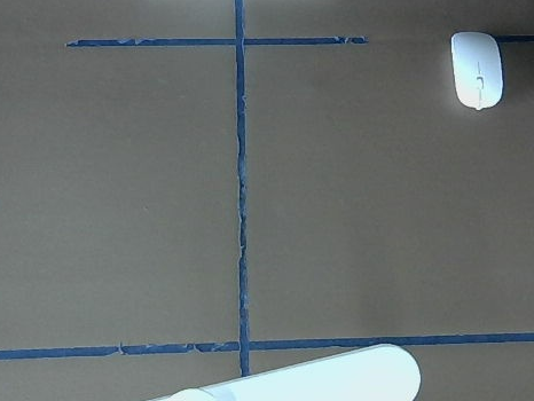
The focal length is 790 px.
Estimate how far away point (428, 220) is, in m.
0.909
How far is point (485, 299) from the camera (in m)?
0.871
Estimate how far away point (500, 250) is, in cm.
89.2
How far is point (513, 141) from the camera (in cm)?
96.1
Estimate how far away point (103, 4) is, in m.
1.014
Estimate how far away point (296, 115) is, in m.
0.958
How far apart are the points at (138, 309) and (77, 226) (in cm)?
12.4
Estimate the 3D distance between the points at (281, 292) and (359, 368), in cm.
38.8
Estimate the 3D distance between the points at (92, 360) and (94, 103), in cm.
32.2
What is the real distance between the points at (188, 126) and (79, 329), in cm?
27.3
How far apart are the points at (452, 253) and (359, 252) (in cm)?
10.5
